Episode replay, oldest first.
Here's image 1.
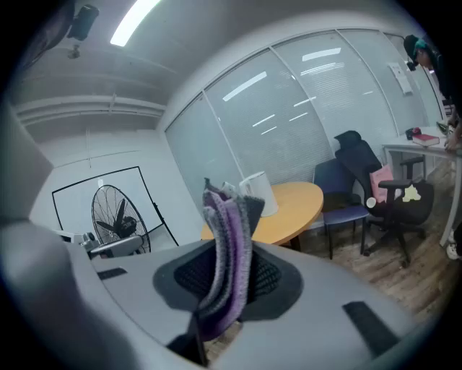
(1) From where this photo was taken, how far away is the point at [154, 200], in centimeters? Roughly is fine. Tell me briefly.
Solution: Roughly 151 cm.
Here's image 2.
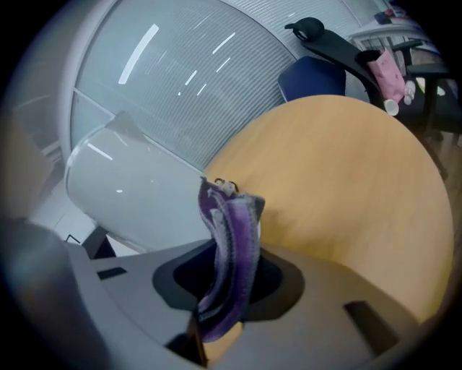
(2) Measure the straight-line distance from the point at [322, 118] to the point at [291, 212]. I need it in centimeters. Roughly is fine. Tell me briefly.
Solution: Looks like 22 cm.
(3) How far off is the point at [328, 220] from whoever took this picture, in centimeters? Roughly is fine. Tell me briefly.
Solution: 10 cm, roughly.
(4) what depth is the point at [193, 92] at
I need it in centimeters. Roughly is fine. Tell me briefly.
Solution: About 54 cm from the camera.
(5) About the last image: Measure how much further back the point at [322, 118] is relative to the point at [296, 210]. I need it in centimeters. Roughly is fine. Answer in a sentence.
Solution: Depth difference is 4 cm.
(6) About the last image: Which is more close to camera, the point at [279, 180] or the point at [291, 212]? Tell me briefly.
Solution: Closer: the point at [291, 212]
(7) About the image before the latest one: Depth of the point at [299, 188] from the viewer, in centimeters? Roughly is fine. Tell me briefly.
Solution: Roughly 83 cm from the viewpoint.
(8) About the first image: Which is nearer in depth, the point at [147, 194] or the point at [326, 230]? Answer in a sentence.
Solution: Pretty sure it's the point at [326, 230].
